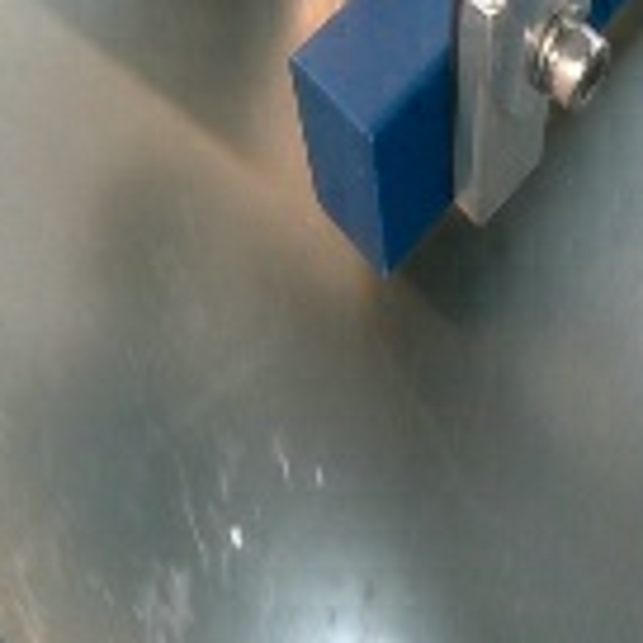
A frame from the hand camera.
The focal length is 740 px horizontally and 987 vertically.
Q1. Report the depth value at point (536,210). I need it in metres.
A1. Around 0.159 metres.

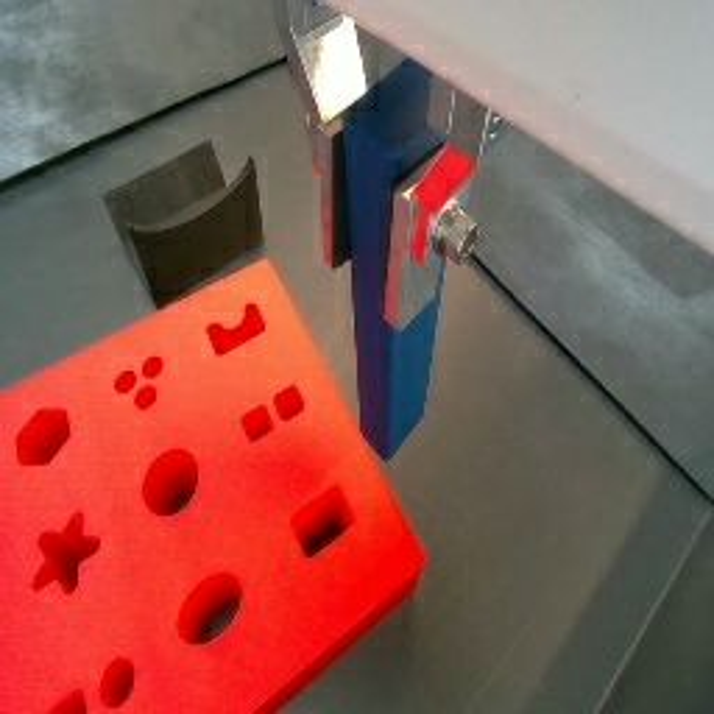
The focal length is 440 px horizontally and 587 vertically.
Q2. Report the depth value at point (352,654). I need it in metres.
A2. Around 0.286 metres.

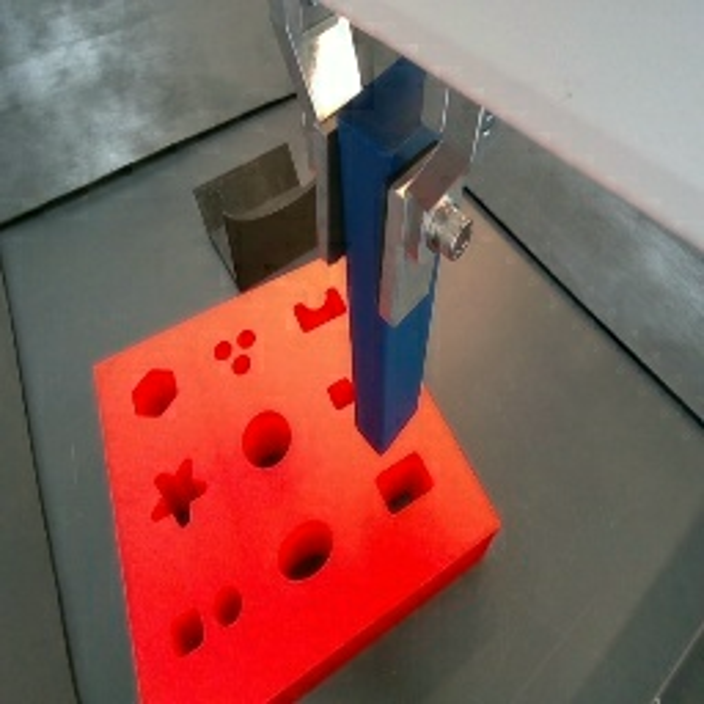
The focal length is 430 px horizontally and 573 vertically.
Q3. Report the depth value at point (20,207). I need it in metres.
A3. Around 0.500 metres.

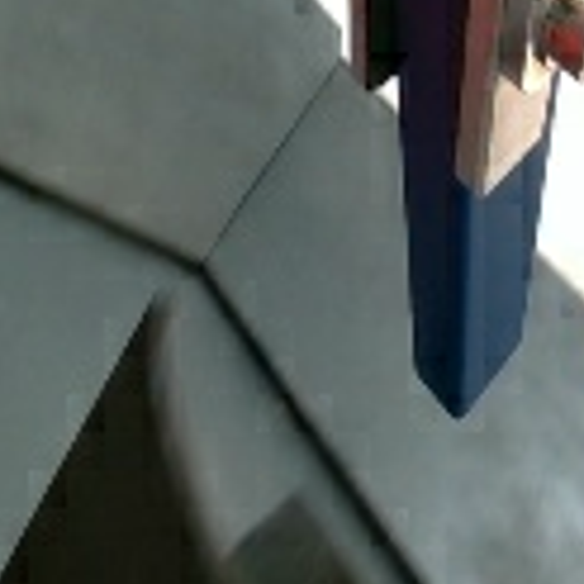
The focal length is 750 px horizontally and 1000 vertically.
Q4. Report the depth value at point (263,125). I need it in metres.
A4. Around 0.549 metres.

